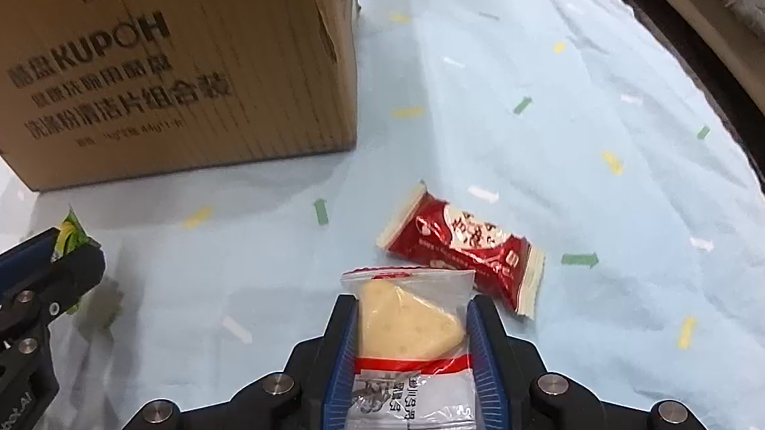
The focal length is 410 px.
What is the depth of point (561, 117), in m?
0.206
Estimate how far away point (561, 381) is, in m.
0.074
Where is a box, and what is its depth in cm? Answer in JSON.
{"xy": [172, 14], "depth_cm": 12.0}
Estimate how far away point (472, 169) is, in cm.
18.8
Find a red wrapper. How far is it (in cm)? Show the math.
Position in the image: (435, 234)
Edge pixels: (397, 213), (537, 288)
Size in the image = sqrt((537 - 397)^2 + (288 - 213)^2) = 159 px
True size: about 6.1 cm
Depth = focal length * true size / size in the image = 410 * 6.1 / 159 = 15.7 cm
